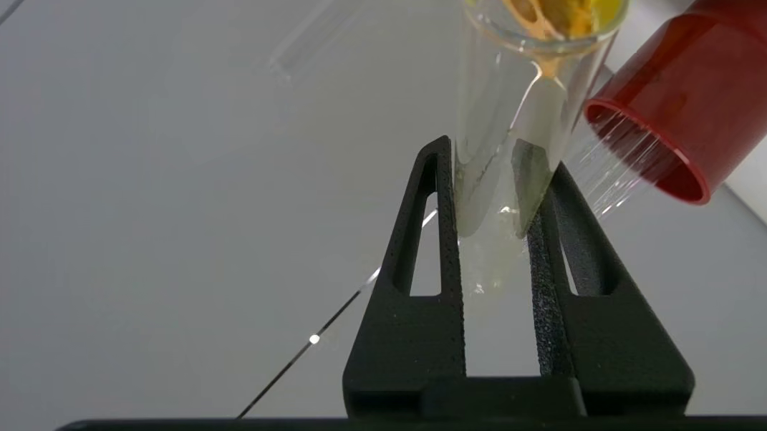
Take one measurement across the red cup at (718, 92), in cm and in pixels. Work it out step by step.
Real span ≈ 7.3 cm
Edges: (656, 33), (764, 135)
Span in pixels = √((764 − 656)² + (135 − 33)²) = 149 px
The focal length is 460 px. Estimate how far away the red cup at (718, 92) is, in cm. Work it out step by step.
Depth = focal length × real span ÷ span in pixels = 460 × 7.3 ÷ 149 = 22.5 cm
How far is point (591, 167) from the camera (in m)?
0.44
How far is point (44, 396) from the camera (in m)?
0.43
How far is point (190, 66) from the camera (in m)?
0.42
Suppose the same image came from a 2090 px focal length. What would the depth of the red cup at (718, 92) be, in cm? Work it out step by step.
Depth = focal length × real span ÷ span in pixels = 2090 × 7.3 ÷ 149 = 102.4 cm
